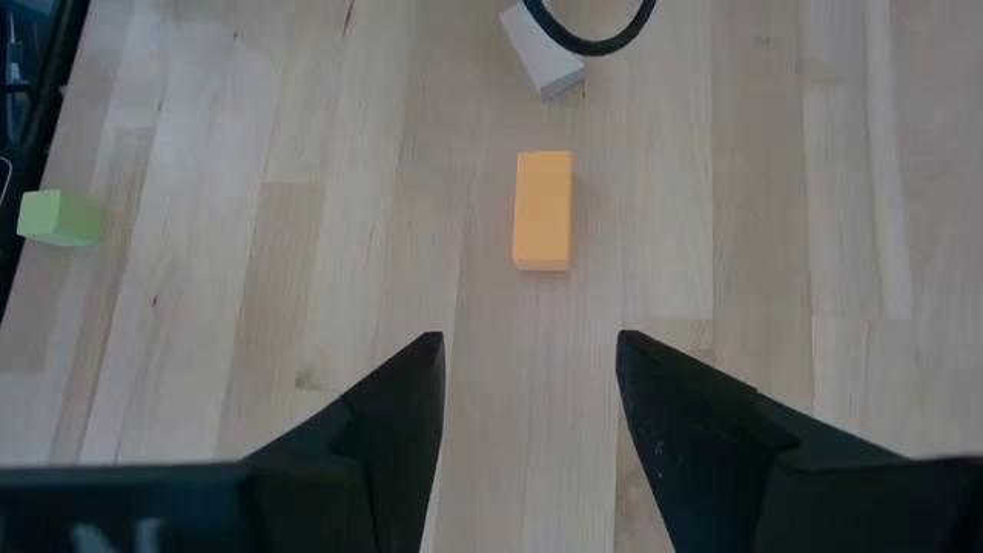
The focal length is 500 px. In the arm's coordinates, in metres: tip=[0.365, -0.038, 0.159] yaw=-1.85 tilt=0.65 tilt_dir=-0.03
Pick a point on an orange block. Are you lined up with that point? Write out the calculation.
Orange block: pixel (544, 175)
Where the gripper would land if it went straight down: (568, 390)
Gap right in the image ≈ -0.006 m
Gap up in the image ≈ 0.109 m
Image right, in the arm's axes = (cos(yaw), sin(yaw)) = (cos(-1.85), sin(-1.85)) = (-0.276, -0.961)
Image up, in the arm's axes = (-sin(yaw), cos(yaw)) = (0.961, -0.276)
Move = gap right × image right + gap up × image up = -0.006 × (-0.276, -0.961) + 0.109 × (0.961, -0.276) = (0.106, -0.024) m
New position = tip + move = (0.365, -0.038) + (0.106, -0.024) = (0.471, -0.062) m
Length of the move = √(0.106² + (-0.024)²) = 0.109 m
Lined up (within 0.02 m)? 0.109 ≥ 0.02, so no
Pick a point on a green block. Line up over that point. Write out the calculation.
Green block: pixel (63, 217)
Where the gripper would land if it went straight down: (568, 390)
Gap right in the image ≈ -0.323 m
Gap up in the image ≈ 0.111 m
Image right, in the arm's axes = (cos(yaw), sin(yaw)) = (cos(-1.85), sin(-1.85)) = (-0.276, -0.961)
Image up, in the arm's axes = (-sin(yaw), cos(yaw)) = (0.961, -0.276)
Move = gap right × image right + gap up × image up = -0.323 × (-0.276, -0.961) + 0.111 × (0.961, -0.276) = (0.196, 0.280) m
New position = tip + move = (0.365, -0.038) + (0.196, 0.280) = (0.561, 0.242) m
Length of the move = √(0.196² + 0.280²) = 0.342 m
Lined up before the move (within 0.02 m)? 0.342 ≥ 0.02, so no
